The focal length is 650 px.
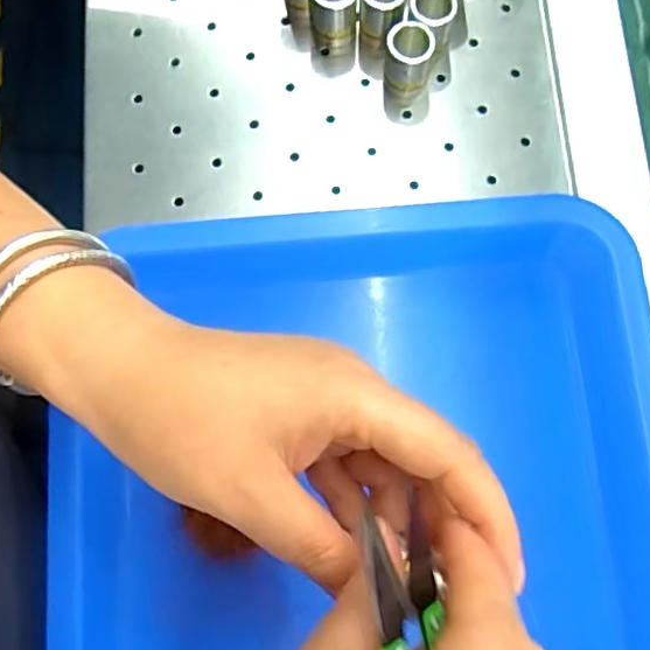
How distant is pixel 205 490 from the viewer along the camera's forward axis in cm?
18.2

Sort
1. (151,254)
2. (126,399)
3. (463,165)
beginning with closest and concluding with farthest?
1. (126,399)
2. (151,254)
3. (463,165)

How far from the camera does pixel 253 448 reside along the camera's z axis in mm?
181

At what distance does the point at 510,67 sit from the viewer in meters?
0.346

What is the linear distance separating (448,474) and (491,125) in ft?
0.720

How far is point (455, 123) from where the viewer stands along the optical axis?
34.0cm

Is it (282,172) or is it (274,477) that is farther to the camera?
(282,172)

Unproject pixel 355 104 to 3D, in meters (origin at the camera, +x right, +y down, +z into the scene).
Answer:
(0.016, -0.116, 0.346)

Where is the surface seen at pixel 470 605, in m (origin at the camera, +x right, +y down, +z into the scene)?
(0.034, 0.065, 0.150)

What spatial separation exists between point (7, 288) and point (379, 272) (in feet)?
0.547

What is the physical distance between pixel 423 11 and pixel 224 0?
0.113 metres

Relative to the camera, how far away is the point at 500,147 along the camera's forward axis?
333 mm

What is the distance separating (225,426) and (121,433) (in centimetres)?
2.9

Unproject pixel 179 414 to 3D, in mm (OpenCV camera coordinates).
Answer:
(-40, 25, 180)

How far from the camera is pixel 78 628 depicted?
280 millimetres

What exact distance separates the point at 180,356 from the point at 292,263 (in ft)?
0.405

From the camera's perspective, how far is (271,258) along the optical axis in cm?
29.9

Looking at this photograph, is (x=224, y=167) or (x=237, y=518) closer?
(x=237, y=518)

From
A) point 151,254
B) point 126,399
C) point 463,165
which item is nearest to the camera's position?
point 126,399

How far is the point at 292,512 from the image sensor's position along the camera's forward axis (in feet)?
0.606

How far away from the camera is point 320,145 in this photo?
337 millimetres

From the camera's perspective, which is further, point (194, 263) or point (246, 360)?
point (194, 263)

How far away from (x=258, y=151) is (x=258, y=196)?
0.98 inches
